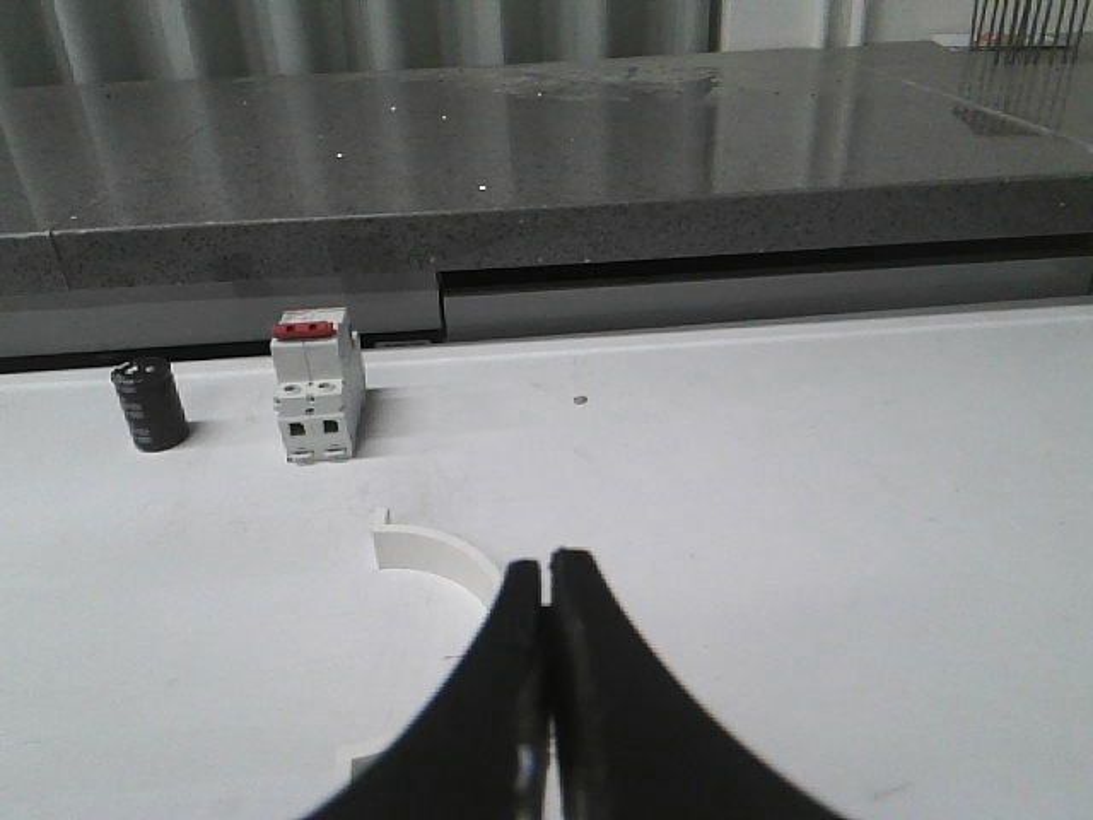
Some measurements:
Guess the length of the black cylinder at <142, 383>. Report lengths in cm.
5.2 cm
